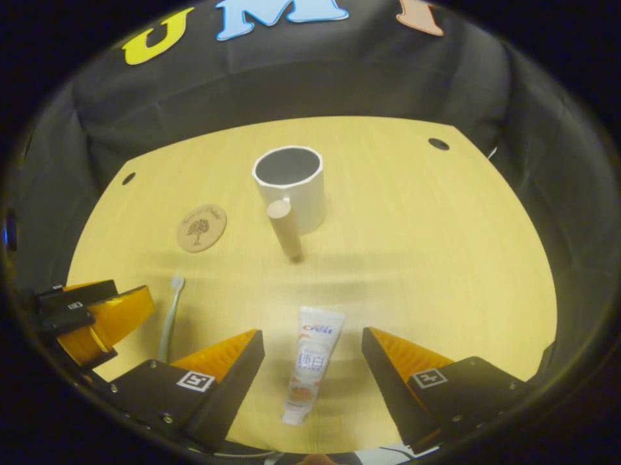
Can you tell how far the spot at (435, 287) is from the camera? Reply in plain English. 0.217 m.
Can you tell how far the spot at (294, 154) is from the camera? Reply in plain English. Approximately 0.253 m.
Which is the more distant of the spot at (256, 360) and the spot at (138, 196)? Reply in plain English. It's the spot at (138, 196).
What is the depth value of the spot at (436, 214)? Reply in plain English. I'd say 0.280 m.
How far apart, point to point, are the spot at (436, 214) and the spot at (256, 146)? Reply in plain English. That's roughly 0.397 m.
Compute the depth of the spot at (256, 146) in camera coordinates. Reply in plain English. Maybe 0.426 m.
